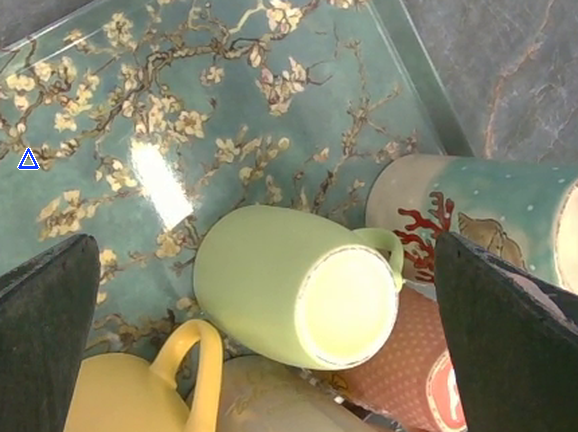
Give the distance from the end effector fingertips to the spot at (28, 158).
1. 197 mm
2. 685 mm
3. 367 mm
1

